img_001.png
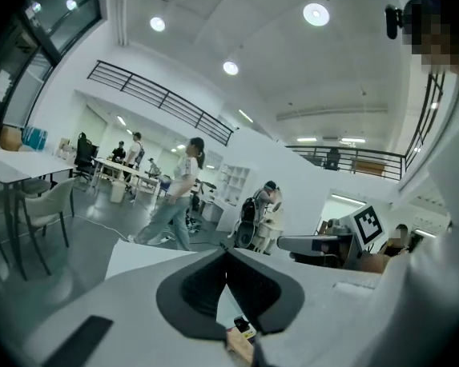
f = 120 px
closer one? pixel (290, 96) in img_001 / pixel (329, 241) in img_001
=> pixel (329, 241) in img_001
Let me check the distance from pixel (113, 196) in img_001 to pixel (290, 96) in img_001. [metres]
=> 6.13 m
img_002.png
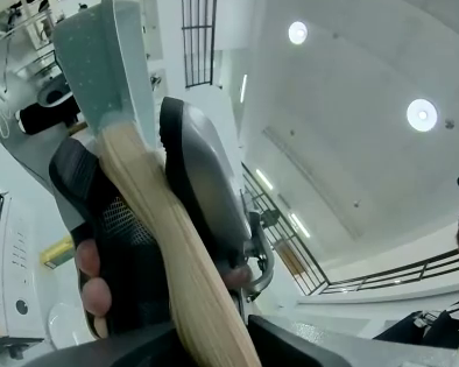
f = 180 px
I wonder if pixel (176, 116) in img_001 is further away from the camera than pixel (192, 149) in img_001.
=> yes
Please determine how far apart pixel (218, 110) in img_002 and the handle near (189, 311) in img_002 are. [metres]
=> 4.18 m
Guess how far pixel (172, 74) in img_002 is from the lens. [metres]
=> 3.71 m
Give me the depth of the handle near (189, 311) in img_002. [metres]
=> 0.07 m
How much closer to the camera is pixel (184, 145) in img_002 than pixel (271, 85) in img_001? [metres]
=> 3.53 m
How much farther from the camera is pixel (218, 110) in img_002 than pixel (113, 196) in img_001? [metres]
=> 1.92 m
